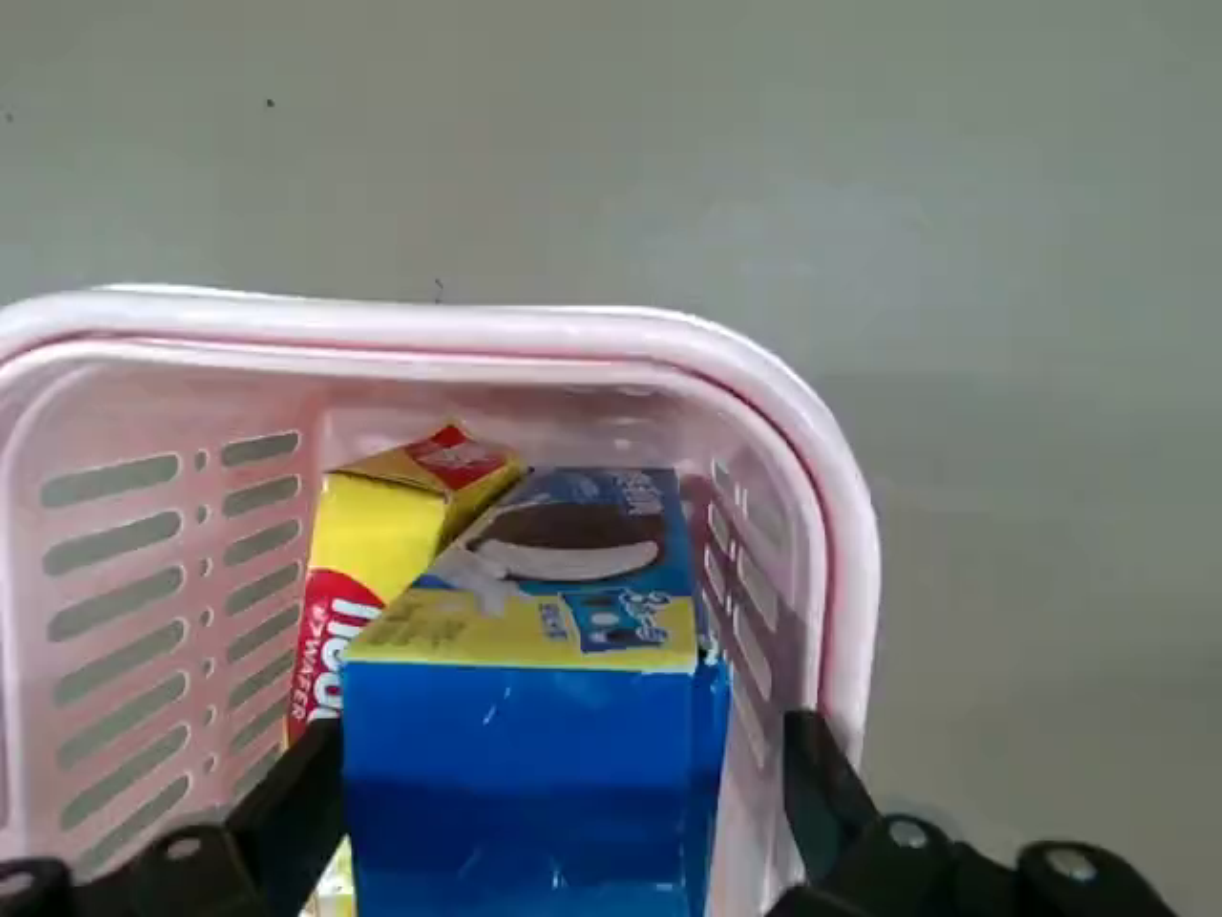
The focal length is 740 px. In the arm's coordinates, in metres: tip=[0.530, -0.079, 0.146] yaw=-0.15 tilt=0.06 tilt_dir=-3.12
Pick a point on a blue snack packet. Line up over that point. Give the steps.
Blue snack packet: at (543, 747)
Where the gripper would land: (572, 721)
Gap right in the image ≈ -0.001 m
Gap up in the image ≈ 0.012 m (measured in the arm's xy plane; from this camera angle, the point appears below the landing spot)
Image right, in the arm's axes = (cos(yaw), sin(yaw)) = (cos(-0.15), sin(-0.15)) = (0.989, -0.149)
Image up, in the arm's axes = (-sin(yaw), cos(yaw)) = (0.149, 0.989)
Move = gap right × image right + gap up × image up = -0.001 × (0.989, -0.149) + 0.012 × (0.149, 0.989) = (0.001, 0.012) m
Target = tip + move = (0.530, -0.079) + (0.001, 0.012) = (0.531, -0.067) m
Distance to move = √(0.001² + 0.012²) = 0.012 m
Lined up before moving (within 0.02 m)? 0.012 < 0.02, so yes
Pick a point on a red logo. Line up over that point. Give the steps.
Red logo: at (329, 618)
Where the gripper would land: (572, 721)
Gap right in the image ≈ -0.075 m
Gap up in the image ≈ 0.004 m
Image right, in the arm's axes = (cos(yaw), sin(yaw)) = (cos(-0.15), sin(-0.15)) = (0.989, -0.149)
Image up, in the arm's axes = (-sin(yaw), cos(yaw)) = (0.149, 0.989)
Move = gap right × image right + gap up × image up = -0.075 × (0.989, -0.149) + 0.004 × (0.149, 0.989) = (-0.074, 0.015) m
Target = tip + move = (0.530, -0.079) + (-0.074, 0.015) = (0.456, -0.064) m
Distance to move = √((-0.074)² + 0.015²) = 0.076 m
Lined up before moving (within 0.02 m)? 0.076 ≥ 0.02, so no
